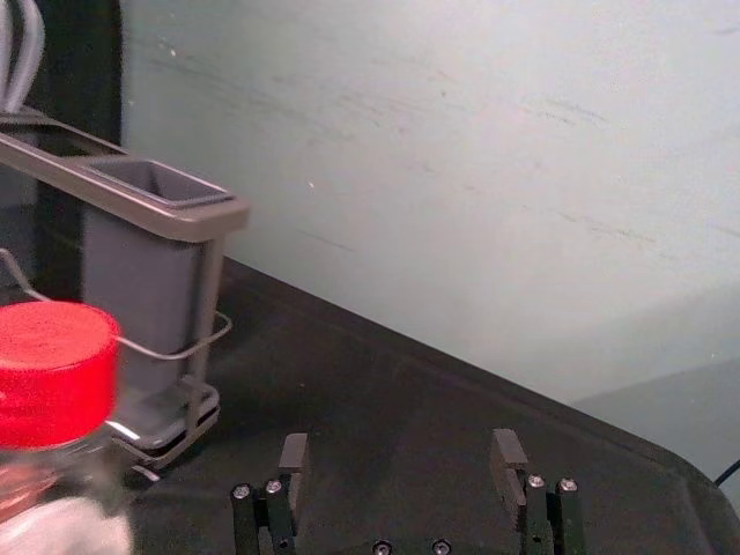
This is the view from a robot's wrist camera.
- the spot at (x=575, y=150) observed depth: 65 cm
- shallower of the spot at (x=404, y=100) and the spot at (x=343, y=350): the spot at (x=343, y=350)
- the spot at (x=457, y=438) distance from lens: 37 cm
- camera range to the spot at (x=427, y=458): 34 cm
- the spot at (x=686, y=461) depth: 43 cm
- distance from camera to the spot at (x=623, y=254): 67 cm
